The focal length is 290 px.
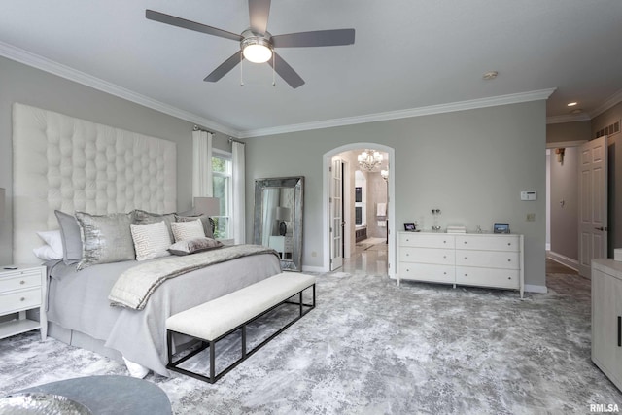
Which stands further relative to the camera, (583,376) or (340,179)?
(340,179)

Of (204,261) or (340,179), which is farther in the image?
(340,179)

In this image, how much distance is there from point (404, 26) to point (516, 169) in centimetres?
295

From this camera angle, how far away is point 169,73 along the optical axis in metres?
3.40

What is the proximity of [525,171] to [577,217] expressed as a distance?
236 cm

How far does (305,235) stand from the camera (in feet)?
18.6

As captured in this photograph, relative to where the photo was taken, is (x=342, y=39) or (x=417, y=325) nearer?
(x=342, y=39)

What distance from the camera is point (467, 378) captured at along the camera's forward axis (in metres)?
2.07

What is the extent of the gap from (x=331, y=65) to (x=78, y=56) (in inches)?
105

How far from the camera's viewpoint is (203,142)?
5043 mm

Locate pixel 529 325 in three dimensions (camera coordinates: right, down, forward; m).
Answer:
(2.25, 1.21, 2.99)

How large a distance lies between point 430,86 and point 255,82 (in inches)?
89.5

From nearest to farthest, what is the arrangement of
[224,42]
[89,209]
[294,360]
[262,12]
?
[262,12] → [294,360] → [224,42] → [89,209]

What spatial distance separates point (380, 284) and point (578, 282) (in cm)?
318

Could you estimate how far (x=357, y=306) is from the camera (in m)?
3.59

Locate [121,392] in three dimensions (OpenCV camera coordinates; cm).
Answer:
(-71, 69, 108)

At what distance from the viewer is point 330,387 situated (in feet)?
6.48

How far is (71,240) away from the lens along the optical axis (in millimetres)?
2826

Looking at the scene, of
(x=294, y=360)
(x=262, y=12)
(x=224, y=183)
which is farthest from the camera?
(x=224, y=183)

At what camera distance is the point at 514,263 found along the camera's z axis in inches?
155

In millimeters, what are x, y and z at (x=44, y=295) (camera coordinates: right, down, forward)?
(-2452, 813, 2658)

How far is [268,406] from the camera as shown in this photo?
1.77 m

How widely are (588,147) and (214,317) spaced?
6.23 meters
